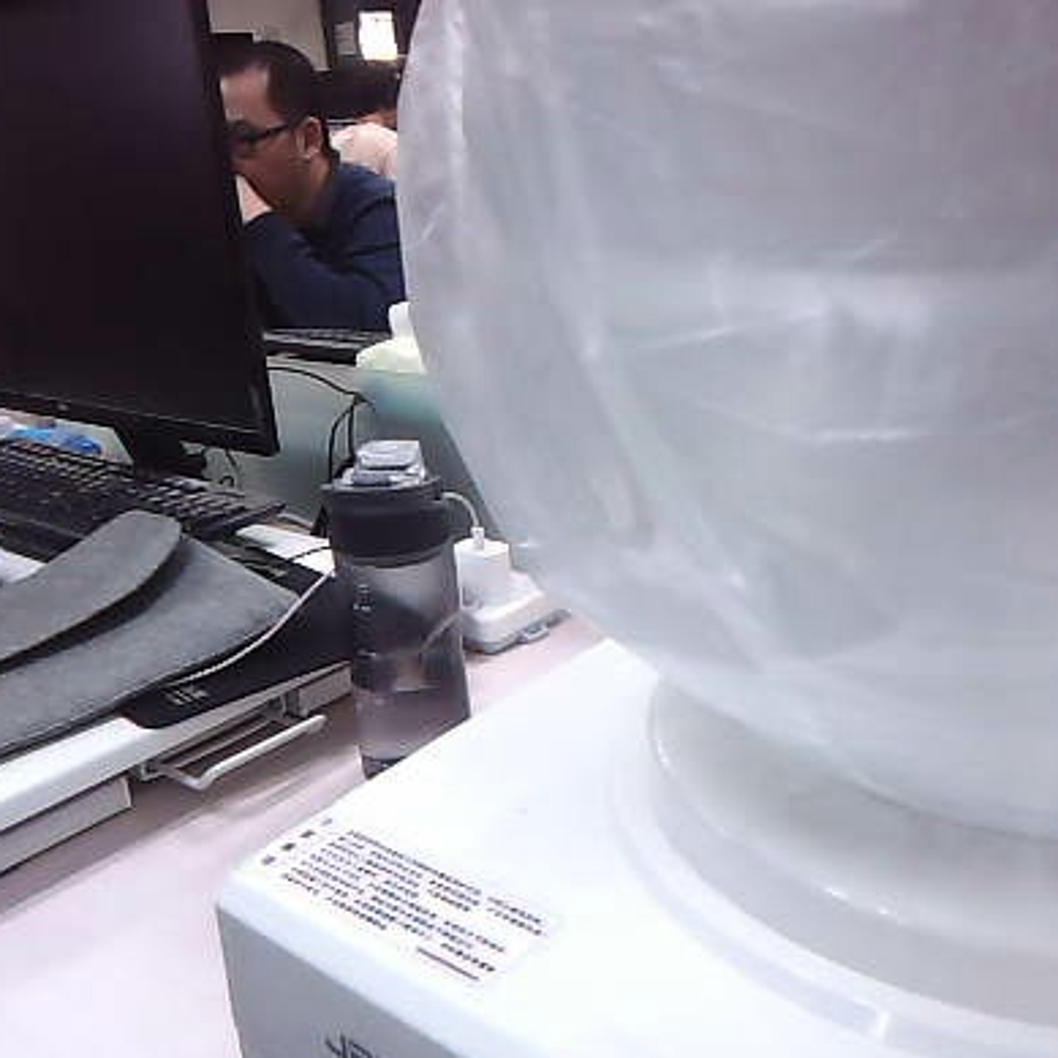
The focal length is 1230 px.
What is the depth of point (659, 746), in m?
0.317
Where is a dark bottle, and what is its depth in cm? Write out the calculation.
Pixel: (390, 529)
Edges: (351, 611), (459, 596)
Size in the image = sqrt((459 - 351)^2 + (611 - 596)^2) = 109 px
Physical size: about 6.2 cm
Distance = focal length * physical size / size in the image = 1230 * 6.2 / 109 = 70.0 cm
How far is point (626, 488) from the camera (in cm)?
21.5
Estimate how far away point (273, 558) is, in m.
0.916
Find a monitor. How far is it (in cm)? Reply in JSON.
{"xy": [39, 137], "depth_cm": 95.6}
